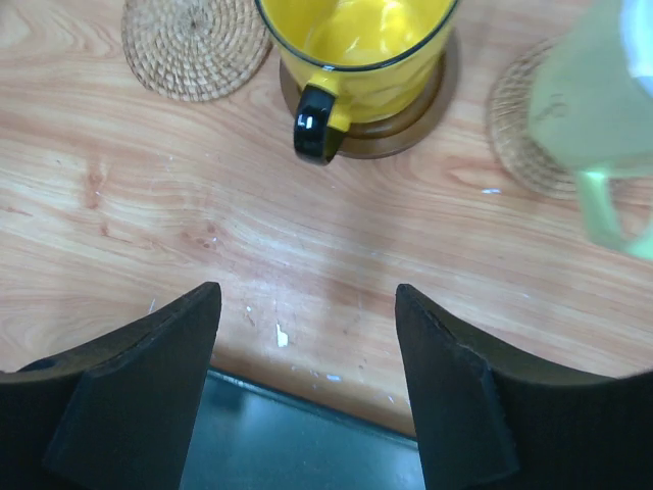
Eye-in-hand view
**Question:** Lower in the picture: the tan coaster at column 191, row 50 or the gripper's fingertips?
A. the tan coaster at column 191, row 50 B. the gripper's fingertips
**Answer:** B

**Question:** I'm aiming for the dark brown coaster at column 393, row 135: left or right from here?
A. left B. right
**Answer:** B

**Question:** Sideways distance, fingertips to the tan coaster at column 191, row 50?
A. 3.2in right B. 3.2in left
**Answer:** B

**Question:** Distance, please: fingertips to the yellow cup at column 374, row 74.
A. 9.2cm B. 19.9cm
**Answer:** A

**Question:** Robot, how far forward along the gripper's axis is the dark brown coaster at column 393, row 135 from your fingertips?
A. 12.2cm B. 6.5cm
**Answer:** A

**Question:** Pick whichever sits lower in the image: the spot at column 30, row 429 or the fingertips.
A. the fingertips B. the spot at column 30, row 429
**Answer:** B

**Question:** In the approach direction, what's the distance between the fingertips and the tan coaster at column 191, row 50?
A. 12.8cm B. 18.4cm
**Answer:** B

